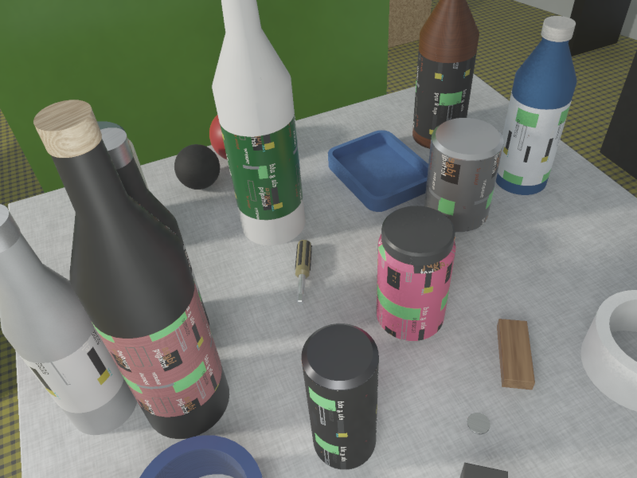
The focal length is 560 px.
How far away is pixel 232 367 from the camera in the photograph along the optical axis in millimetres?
533

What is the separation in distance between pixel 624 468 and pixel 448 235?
230 millimetres

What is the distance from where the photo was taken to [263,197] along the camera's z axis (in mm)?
594

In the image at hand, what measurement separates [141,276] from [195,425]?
183 millimetres

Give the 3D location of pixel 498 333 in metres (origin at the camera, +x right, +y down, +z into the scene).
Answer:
(0.171, 0.090, 0.535)

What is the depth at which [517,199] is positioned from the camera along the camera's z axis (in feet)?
2.218

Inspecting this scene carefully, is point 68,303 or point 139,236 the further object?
point 68,303

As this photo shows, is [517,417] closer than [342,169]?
Yes

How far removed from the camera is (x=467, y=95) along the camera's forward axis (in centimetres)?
71.0

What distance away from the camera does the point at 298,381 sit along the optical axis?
1.704 feet

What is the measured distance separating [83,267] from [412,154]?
47.2cm

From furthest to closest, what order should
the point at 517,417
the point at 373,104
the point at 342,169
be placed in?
the point at 373,104 → the point at 342,169 → the point at 517,417

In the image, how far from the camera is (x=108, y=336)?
0.384 m

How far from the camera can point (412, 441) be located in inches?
18.60

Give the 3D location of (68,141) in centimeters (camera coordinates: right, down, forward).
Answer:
(-13.1, -5.1, 29.5)

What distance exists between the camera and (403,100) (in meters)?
0.844

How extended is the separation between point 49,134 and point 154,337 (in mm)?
156

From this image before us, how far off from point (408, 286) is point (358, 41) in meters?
0.766

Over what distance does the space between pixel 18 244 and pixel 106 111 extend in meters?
0.702

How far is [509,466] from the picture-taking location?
1.488 ft

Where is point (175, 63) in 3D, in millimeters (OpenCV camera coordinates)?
(-253, -310, 994)

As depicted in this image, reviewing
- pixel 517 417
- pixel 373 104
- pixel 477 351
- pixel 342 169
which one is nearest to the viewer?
pixel 517 417
